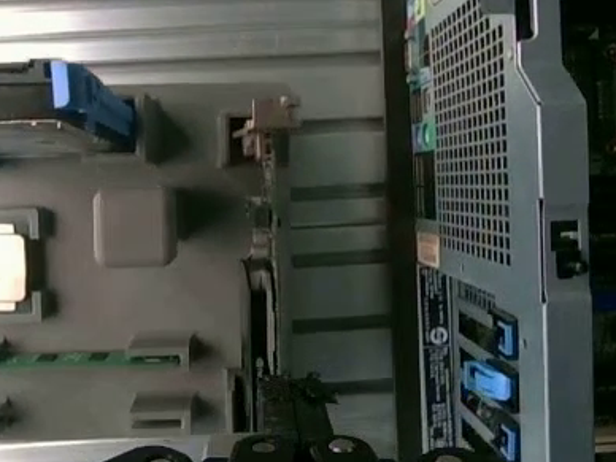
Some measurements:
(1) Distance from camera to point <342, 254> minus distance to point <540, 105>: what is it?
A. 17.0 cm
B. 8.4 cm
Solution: A
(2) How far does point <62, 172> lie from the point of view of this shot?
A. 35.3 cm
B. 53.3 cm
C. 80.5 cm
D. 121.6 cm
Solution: A
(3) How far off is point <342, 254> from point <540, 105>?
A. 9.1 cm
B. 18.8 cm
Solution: B
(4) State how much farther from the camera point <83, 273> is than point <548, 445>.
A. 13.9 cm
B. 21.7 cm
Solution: A
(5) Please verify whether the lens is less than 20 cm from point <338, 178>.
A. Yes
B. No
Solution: B
